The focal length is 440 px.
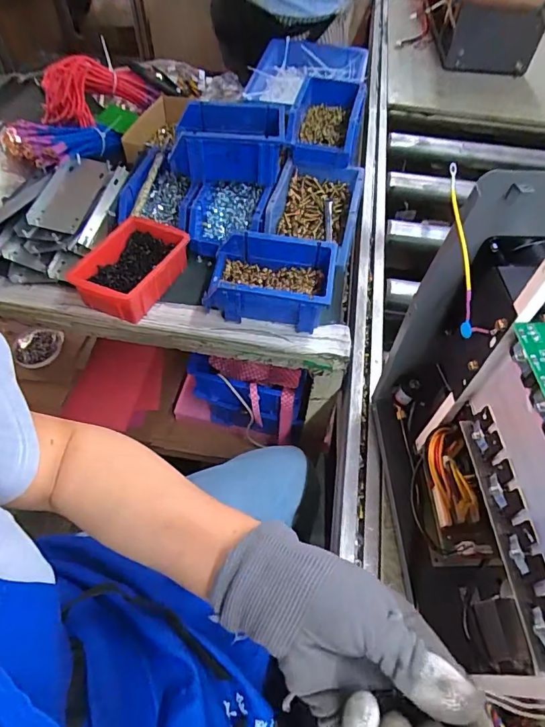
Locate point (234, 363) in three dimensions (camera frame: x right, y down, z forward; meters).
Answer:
(-0.069, 0.001, 0.806)

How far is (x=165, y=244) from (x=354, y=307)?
284 mm

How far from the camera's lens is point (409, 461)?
19.99 inches

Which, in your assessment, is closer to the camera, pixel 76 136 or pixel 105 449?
pixel 105 449

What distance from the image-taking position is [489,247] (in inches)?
14.24

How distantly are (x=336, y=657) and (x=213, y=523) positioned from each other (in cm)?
10.3

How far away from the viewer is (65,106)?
2.498ft

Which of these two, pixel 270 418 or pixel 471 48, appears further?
pixel 471 48

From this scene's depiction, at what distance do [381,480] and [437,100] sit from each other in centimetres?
97.0

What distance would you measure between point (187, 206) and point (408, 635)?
0.57 metres

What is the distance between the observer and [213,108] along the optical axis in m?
0.63

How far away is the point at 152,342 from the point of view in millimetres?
603

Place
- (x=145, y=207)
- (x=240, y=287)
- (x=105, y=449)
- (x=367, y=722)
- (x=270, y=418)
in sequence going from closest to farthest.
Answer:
(x=367, y=722)
(x=105, y=449)
(x=240, y=287)
(x=145, y=207)
(x=270, y=418)

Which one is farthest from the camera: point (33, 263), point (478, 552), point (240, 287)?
point (33, 263)

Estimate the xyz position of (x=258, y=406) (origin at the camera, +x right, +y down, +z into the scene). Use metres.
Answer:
(-0.024, 0.074, 0.771)

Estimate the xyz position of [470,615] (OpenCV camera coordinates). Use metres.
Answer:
(0.183, 0.232, 0.410)

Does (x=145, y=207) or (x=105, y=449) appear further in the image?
(x=145, y=207)

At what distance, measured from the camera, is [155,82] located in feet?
2.65

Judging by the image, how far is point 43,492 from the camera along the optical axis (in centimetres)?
33.1

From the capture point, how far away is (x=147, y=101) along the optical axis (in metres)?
0.81

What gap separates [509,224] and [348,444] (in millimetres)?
290

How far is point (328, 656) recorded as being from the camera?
0.787 ft

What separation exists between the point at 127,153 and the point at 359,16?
3.515ft
